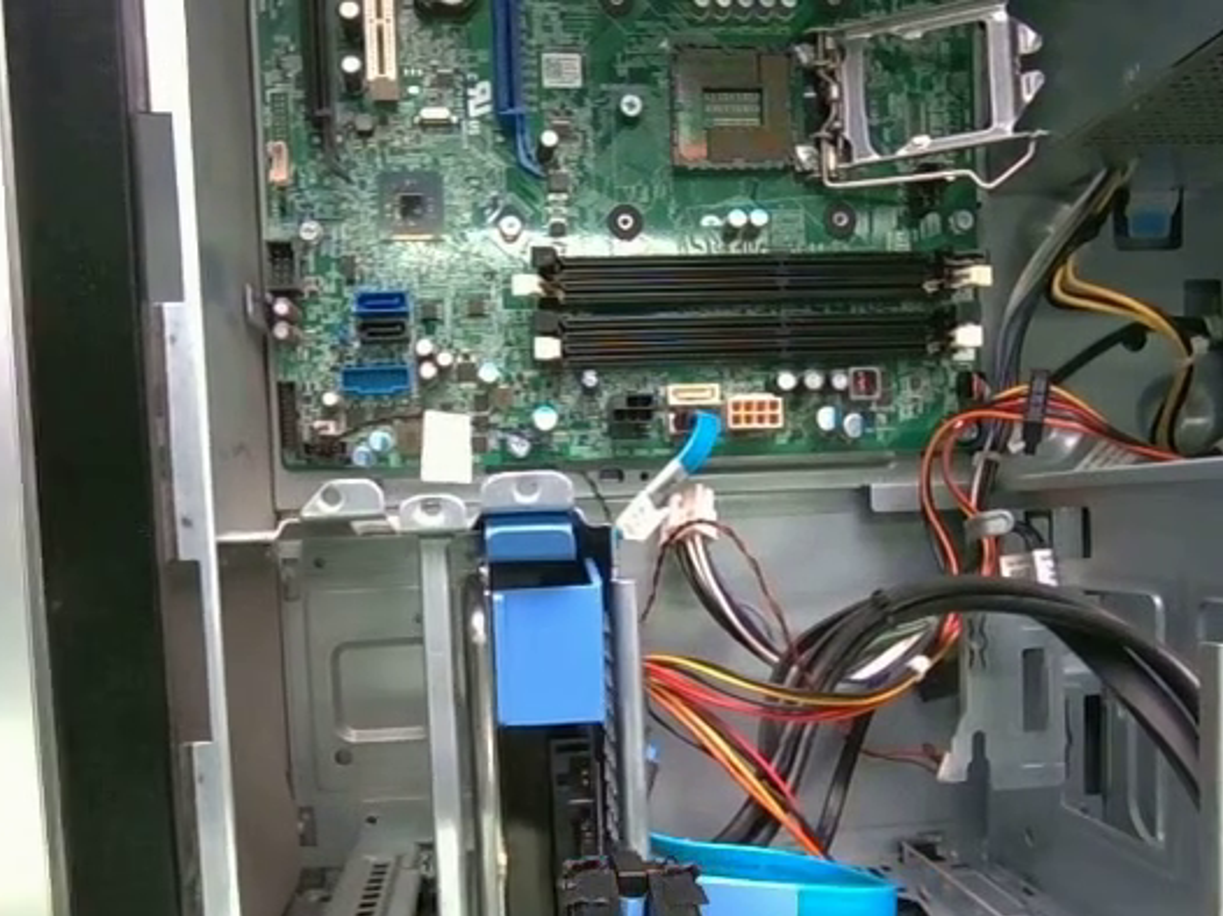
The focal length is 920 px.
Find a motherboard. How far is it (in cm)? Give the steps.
Position in the image: (554, 226)
Endpoints: (266, 234), (977, 234)
Apparent span = 977 − 266 = 711 px
Actual span ≈ 24.8 cm
Depth = focal length × actual span ÷ apparent span = 920 × 24.8 ÷ 711 = 32.1 cm
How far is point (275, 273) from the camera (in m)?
0.302
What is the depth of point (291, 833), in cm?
31.2
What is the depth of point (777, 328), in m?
0.316
